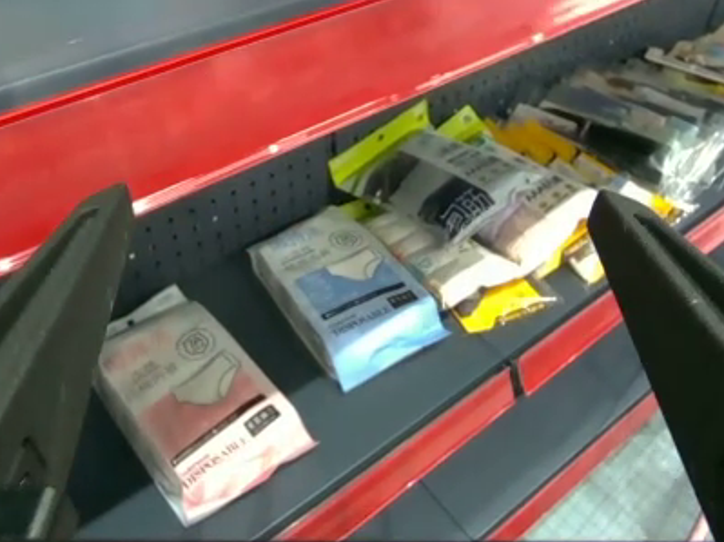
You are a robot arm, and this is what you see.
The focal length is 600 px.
1. From the camera's view, does putting your hand on the left side of the pink-and-white packet @ x=204, y=406 and pushing move the pink-and-white packet @ x=204, y=406 toward the light blue packet @ x=349, y=289? Return JSON.
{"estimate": "yes"}
2. Which way should the pink-and-white packet @ x=204, y=406 slide to reach the nearer side edge of the photo, left or right? Return JSON.
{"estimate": "left"}
3. Reading the image line by line, starting at the top like a page of text, which of the light blue packet @ x=349, y=289 or the pink-and-white packet @ x=204, y=406 comes later? Return JSON.
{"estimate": "the pink-and-white packet"}
